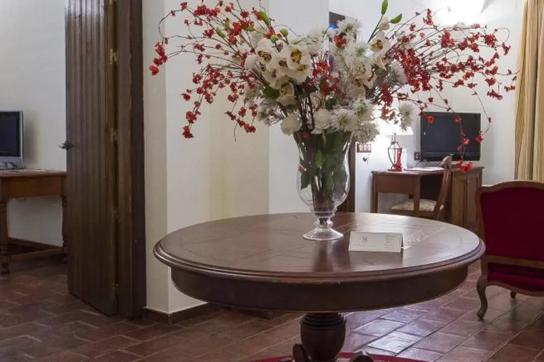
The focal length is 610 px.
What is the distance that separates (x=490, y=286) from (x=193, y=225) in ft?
9.04

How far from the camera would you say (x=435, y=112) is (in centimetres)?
681

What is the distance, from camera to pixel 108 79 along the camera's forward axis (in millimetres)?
4022

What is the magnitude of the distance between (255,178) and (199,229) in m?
1.49

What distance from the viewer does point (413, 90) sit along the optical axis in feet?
6.73

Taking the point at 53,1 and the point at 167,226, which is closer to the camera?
the point at 167,226

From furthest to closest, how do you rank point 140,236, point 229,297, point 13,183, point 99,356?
point 13,183 → point 140,236 → point 99,356 → point 229,297

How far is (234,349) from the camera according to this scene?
3340mm

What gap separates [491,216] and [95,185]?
8.41 ft

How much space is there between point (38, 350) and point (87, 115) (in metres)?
1.57

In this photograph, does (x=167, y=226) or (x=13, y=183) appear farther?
(x=13, y=183)

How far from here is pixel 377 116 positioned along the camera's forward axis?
7.21 ft

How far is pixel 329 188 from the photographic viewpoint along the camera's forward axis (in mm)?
2156

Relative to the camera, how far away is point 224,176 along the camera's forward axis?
4.09 meters

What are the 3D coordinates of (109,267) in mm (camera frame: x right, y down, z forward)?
(-995, 558, 4084)

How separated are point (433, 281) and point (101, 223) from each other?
2.87 meters

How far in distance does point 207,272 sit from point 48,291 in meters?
3.44

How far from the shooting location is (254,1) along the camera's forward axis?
385cm

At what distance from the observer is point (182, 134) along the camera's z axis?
12.1 ft

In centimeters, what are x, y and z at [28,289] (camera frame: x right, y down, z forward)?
(-176, 82, 489)

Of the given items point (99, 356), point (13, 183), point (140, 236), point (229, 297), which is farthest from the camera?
point (13, 183)

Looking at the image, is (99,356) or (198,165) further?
(198,165)

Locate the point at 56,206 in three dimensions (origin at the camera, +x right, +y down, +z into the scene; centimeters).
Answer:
(-193, 25, 607)
